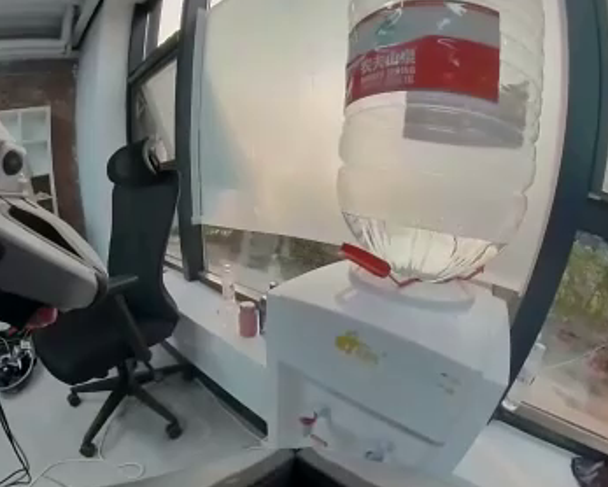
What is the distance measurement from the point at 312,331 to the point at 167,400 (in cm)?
121.8

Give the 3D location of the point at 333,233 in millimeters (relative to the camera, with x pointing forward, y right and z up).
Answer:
(1047, 115, 40)

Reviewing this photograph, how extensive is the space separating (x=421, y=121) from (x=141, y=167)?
40.70 inches

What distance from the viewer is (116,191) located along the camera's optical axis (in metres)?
1.158

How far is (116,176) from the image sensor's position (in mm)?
1061

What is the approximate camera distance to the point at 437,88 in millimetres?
228

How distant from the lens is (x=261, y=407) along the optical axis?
89.8cm

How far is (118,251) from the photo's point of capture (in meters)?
1.100

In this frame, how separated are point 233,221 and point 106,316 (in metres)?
0.790

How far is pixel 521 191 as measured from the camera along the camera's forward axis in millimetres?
248

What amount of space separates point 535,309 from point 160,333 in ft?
4.131

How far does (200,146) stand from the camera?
1557 millimetres

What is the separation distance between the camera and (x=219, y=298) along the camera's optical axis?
1375 millimetres

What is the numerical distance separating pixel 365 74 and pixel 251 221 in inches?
44.00

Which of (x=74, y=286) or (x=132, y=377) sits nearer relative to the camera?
(x=74, y=286)

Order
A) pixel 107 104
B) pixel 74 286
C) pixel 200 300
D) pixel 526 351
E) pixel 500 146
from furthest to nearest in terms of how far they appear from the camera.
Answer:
pixel 107 104 → pixel 200 300 → pixel 526 351 → pixel 500 146 → pixel 74 286

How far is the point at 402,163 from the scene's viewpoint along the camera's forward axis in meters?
0.268

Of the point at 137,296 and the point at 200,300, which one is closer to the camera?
the point at 137,296

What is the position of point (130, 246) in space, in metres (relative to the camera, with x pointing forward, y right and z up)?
(1.052, -0.753, 0.022)

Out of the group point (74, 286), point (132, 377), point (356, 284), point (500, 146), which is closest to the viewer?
point (74, 286)

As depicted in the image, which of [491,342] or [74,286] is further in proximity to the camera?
[491,342]

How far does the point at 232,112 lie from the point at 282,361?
1348 millimetres

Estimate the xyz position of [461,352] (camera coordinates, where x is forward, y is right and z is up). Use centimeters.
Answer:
(21.7, 15.4, -9.7)
